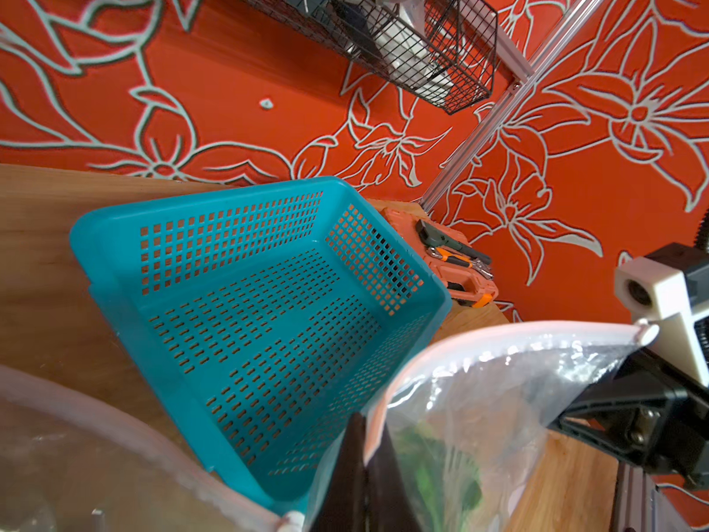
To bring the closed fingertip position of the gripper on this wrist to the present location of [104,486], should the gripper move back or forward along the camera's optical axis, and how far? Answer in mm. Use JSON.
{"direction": "forward", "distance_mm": 80}

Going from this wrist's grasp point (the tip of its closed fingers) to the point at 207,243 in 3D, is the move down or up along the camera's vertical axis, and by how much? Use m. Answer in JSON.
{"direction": "up", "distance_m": 0.071}

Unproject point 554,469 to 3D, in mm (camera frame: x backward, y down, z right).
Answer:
(-478, 308, 325)

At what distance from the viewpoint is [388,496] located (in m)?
0.065

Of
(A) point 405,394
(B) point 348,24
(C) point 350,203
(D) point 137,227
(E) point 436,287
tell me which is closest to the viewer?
(A) point 405,394

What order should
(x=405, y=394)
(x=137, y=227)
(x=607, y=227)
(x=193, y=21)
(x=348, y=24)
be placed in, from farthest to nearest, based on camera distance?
(x=607, y=227) → (x=193, y=21) → (x=348, y=24) → (x=137, y=227) → (x=405, y=394)

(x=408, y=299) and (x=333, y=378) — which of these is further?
(x=408, y=299)

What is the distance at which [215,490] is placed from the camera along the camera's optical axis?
0.580 ft

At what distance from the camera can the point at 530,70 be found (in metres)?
0.654

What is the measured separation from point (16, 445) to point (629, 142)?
91.8 centimetres

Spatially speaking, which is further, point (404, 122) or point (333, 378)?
point (404, 122)

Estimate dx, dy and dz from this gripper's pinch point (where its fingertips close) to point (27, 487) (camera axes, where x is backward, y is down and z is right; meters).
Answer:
(-0.068, 0.059, -0.173)

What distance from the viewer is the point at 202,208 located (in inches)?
11.79

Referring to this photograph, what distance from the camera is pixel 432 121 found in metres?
0.670

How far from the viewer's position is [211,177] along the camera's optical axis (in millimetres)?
490

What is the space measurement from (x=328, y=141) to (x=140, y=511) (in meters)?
0.525

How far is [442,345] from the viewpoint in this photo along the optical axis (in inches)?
4.51

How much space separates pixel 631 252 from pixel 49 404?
87.3cm

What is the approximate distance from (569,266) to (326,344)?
24.42 inches

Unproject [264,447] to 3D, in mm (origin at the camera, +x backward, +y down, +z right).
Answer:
(-293, 162, -85)

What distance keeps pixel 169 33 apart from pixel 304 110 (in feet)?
0.652

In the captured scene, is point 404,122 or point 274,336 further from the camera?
point 404,122

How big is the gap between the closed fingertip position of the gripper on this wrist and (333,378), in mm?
292

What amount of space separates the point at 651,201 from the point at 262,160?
0.759 metres

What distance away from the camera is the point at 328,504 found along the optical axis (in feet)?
0.209

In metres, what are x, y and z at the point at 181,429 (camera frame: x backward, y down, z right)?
(-0.182, 0.090, -0.102)

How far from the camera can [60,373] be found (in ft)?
0.828
